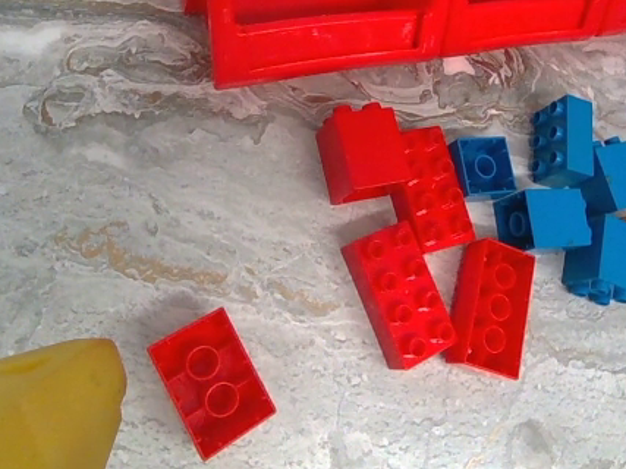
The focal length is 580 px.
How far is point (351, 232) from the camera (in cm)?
29.0
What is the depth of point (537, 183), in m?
0.346
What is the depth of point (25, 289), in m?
0.226
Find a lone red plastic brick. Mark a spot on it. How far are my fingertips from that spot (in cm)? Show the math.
Where the fingertips would meet: pixel (407, 369), depth ≈ 9.3 cm
Lone red plastic brick: pixel (211, 380), depth ≈ 22.7 cm
Ahead = object depth − fingertip depth = 22.7 − 9.3 = 13.4 cm
Right of the fingertips ≈ -7.6 cm
Down from the fingertips ≈ 5.5 cm
Total distance = √(ahead² + right² + down²) = √(13.4² + (-7.6)² + 5.5²) = 16.4 cm
